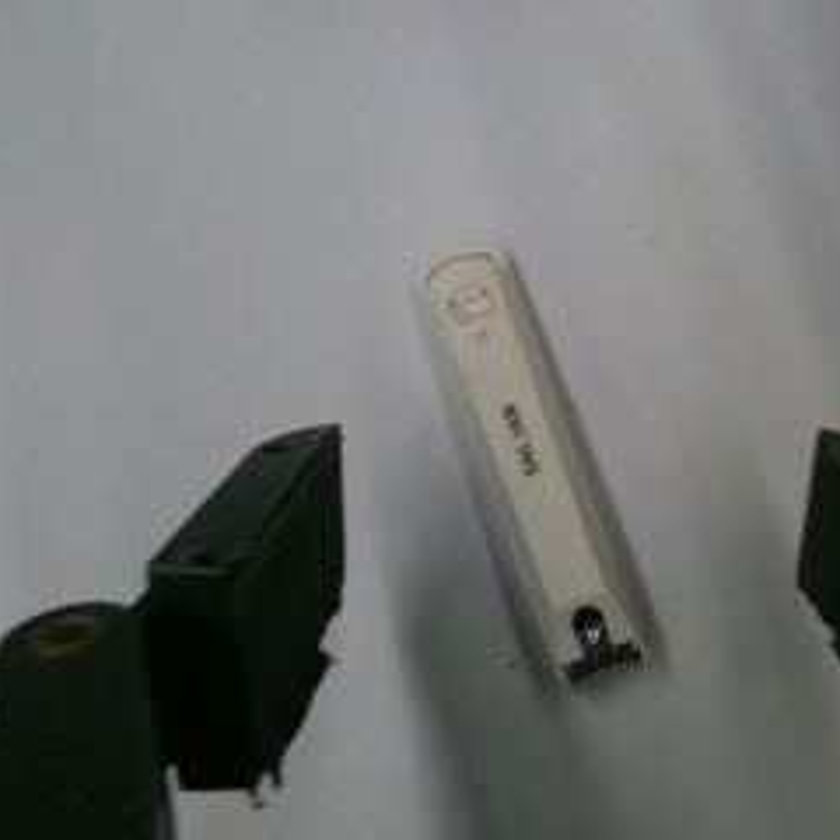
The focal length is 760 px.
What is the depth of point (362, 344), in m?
0.13
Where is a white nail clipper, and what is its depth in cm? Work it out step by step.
Pixel: (544, 509)
Endpoints: (454, 258), (599, 670)
Apparent span = sqrt((599 - 454)**2 + (670 - 258)**2) = 437 px
True span ~ 7.0 cm
Distance = focal length * true span / apparent span = 760 * 7.0 / 437 = 12.2 cm
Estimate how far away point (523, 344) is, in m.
0.12
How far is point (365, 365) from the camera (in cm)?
13.3
